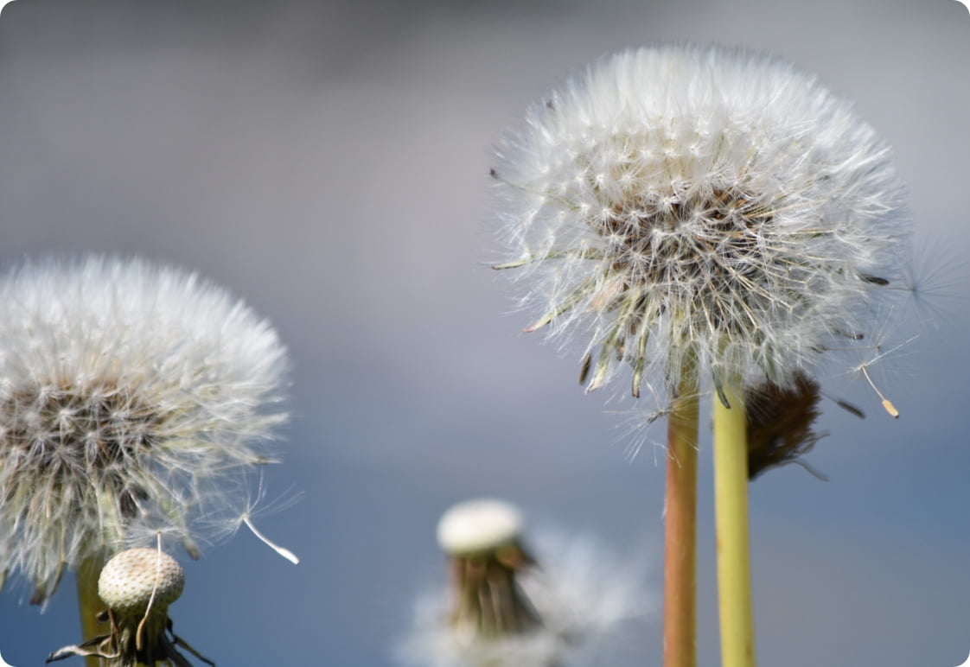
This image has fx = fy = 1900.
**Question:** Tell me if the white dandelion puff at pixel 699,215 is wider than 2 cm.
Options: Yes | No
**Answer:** Yes

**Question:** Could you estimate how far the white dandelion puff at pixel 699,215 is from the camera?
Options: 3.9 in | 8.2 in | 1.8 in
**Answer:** 8.2 in

